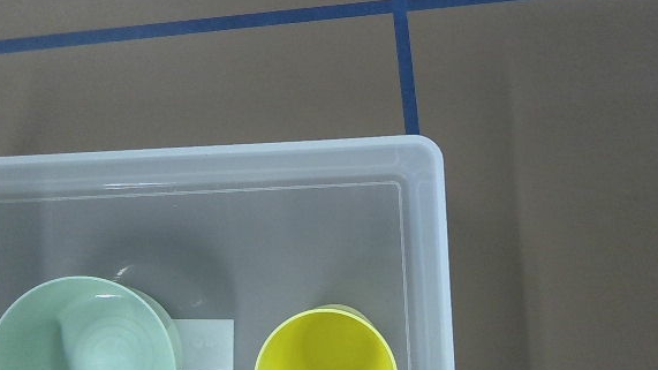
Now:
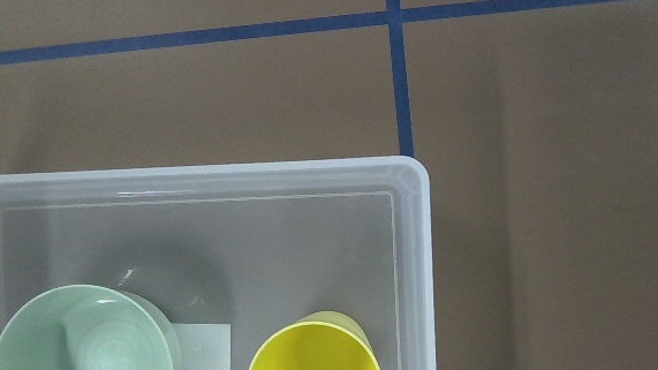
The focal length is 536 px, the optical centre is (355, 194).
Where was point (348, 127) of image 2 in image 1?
[354, 116]
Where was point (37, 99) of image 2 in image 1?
[33, 89]
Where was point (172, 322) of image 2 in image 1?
[172, 317]
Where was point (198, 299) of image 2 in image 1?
[200, 293]
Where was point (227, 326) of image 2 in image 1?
[230, 322]
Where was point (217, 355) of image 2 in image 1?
[219, 352]
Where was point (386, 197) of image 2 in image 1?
[393, 187]
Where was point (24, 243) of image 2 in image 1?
[18, 238]
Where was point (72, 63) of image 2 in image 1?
[69, 53]
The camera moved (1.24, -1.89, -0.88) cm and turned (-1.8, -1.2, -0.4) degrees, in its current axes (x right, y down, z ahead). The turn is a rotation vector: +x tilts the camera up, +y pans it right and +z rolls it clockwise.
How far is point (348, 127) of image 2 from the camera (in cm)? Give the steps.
Match in image 1: (354, 116)
Lens distortion: small
Corrected for the turn = (354, 116) rotated by (1.8, 1.2, 0.4) degrees = (366, 99)
Disparity in y = 99 − 127 = -28 px
Pixels from centre = 99 − 194 = -95 px
Depth = (focal length × move down − pixels from centre × move ahead) / disparity = (536 × (-1.89) − (-95) × (-0.88)) / (-28) = (-1013.04 − 83.6) / (-28) = -1096.64 / (-28) = 39.2 cm
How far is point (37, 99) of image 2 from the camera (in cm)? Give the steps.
Match in image 1: (33, 89)
Lens distortion: small
Corrected for the turn = (33, 89) rotated by (1.8, 1.2, 0.4) degrees = (47, 71)
Disparity in y = 71 − 99 = -28 px
Pixels from centre = 71 − 194 = -123 px
Depth = (focal length × move down − pixels from centre × move ahead) / disparity = (536 × (-1.89) − (-123) × (-0.88)) / (-28) = (-1013.04 − 108.24) / (-28) = -1121.28 / (-28) = 40.0 cm
